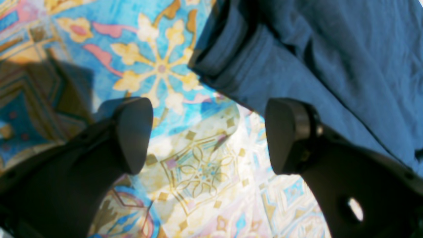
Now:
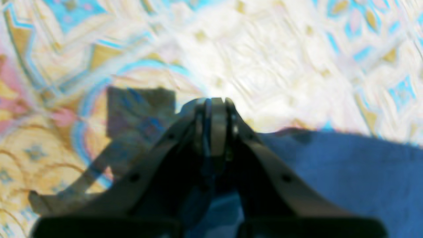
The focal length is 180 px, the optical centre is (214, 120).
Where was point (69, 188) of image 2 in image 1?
out of view
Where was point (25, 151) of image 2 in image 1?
out of view
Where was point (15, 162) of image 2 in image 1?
out of view
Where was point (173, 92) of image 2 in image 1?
out of view
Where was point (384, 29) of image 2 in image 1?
out of view
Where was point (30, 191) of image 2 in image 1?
out of view
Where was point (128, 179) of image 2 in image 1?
on the gripper
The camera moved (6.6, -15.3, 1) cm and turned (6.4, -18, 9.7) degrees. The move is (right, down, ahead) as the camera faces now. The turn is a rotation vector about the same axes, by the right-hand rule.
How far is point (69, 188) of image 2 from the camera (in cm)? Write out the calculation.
In image 1: out of view, so can't triangulate
Depth by eye ~ 11.0 cm
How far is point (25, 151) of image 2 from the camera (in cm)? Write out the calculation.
In image 1: out of view, so can't triangulate
Depth by eye ~ 10.6 cm
